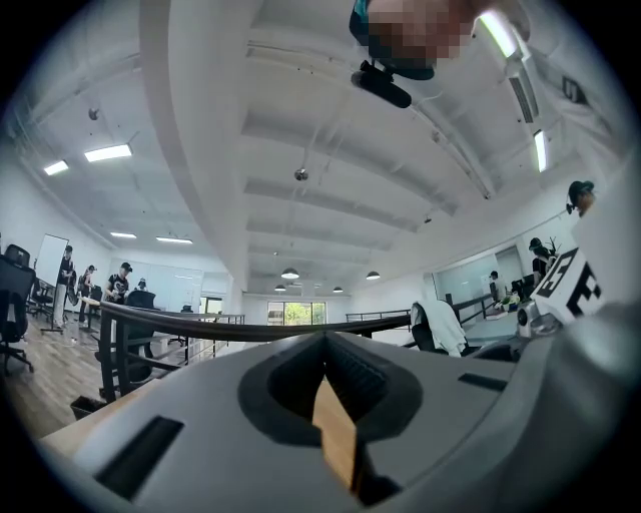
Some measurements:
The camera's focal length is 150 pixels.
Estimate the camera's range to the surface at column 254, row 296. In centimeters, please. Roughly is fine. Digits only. 508
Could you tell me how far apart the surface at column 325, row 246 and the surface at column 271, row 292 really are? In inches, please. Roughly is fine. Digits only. 103
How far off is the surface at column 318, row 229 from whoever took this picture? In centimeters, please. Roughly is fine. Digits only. 446
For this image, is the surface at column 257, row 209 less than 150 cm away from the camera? No.
